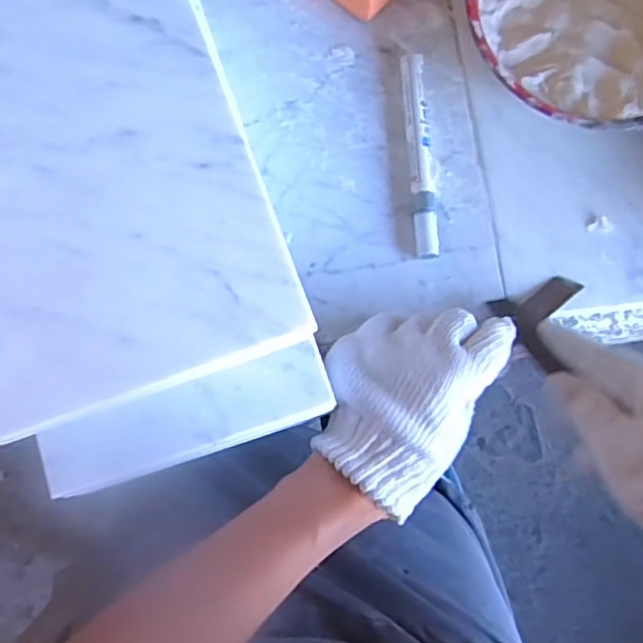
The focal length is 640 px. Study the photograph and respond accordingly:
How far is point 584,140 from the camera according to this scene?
0.46 meters

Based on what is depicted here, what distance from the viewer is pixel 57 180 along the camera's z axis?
0.975 ft

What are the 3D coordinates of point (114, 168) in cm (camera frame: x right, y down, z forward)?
(-9.9, -7.3, 30.1)

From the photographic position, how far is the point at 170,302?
0.952 feet

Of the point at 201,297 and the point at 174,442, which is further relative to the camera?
the point at 174,442

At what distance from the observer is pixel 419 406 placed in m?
0.34

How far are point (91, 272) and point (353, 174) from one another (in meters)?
0.21

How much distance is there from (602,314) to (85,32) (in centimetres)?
35.9

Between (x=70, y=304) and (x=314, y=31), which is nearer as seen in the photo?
(x=70, y=304)

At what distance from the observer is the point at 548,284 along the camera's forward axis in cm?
43.0

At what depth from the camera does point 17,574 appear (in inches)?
44.05

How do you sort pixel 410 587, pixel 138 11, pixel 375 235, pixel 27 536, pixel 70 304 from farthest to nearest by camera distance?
pixel 27 536 > pixel 410 587 > pixel 375 235 > pixel 138 11 > pixel 70 304

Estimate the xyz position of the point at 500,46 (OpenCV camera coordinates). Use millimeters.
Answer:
(116, -179, 423)

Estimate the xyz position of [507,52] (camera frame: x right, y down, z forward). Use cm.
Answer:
(12.2, -17.7, 42.7)

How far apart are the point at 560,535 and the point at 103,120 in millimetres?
1103

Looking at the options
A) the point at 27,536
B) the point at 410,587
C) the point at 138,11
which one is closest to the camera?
the point at 138,11

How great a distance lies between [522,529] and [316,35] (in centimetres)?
100.5

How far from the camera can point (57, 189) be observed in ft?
0.97

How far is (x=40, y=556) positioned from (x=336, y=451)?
98.8 centimetres

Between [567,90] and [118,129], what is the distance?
28.4 centimetres

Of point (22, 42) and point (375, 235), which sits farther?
point (375, 235)

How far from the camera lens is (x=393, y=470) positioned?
0.35m

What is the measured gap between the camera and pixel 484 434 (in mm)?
1216
